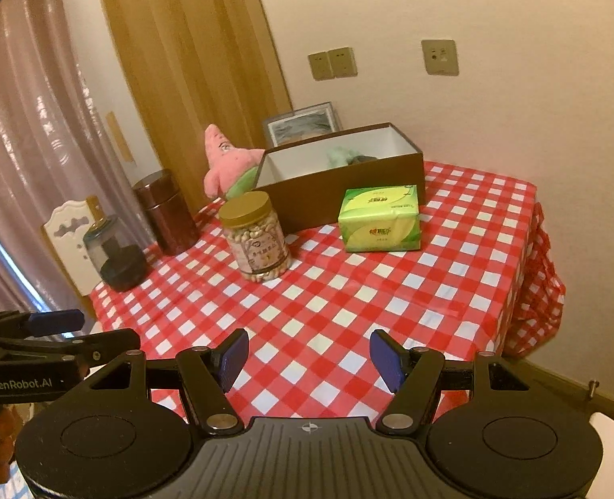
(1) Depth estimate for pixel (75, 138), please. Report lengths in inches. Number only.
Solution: 43.0
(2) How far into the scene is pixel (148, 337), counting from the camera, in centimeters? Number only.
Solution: 48.2
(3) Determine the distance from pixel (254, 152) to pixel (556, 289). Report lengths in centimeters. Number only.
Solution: 92.9
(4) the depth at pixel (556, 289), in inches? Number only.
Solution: 23.6
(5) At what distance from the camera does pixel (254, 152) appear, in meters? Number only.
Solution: 0.803
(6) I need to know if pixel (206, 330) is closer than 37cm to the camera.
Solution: Nope
